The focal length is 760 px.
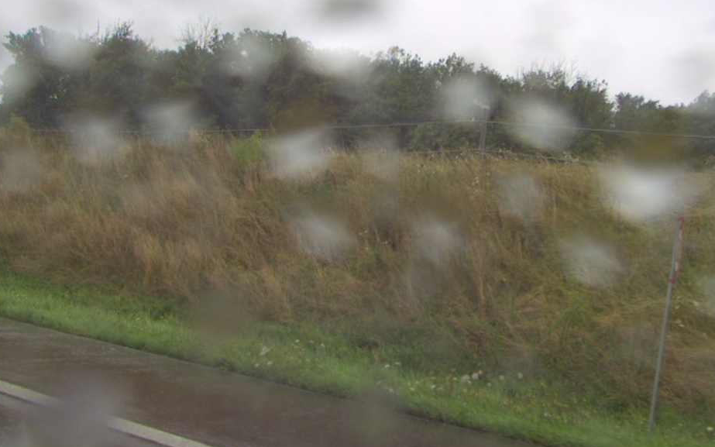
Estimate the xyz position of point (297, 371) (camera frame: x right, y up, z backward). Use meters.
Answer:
(-0.82, -1.93, -10.21)

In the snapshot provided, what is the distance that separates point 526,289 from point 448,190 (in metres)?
4.30

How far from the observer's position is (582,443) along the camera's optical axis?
7.94 meters

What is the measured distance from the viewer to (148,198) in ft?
60.4

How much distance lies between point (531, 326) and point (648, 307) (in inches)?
74.8

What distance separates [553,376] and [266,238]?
775cm

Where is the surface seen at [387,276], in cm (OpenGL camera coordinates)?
(60, -101, -1497)

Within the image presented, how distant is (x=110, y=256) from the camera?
17636 millimetres

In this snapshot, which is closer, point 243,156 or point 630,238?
point 630,238

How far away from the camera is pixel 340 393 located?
9.61 m

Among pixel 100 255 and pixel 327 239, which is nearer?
pixel 327 239

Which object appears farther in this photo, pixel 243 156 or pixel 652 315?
pixel 243 156

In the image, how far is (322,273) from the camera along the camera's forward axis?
15361 mm

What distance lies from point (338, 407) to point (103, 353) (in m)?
3.34

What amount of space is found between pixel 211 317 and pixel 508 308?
5.58m

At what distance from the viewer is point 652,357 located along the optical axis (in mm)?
11382

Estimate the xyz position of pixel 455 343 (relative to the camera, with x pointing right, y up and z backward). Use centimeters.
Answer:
(163, -193, -1270)

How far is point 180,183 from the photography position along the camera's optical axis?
19.6 meters

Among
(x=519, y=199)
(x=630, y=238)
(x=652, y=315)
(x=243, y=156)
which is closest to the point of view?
(x=652, y=315)

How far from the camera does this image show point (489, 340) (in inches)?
492

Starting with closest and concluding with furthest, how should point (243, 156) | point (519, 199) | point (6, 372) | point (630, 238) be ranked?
point (6, 372)
point (630, 238)
point (519, 199)
point (243, 156)

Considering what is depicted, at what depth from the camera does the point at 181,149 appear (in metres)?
23.1

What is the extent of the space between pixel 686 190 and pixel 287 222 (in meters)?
8.30
